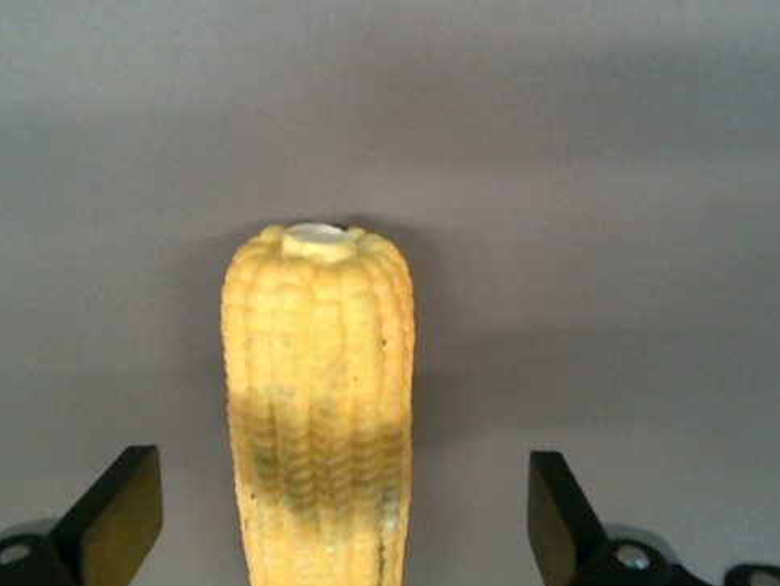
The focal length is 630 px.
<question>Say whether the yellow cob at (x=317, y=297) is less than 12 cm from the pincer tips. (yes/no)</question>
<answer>Yes.</answer>
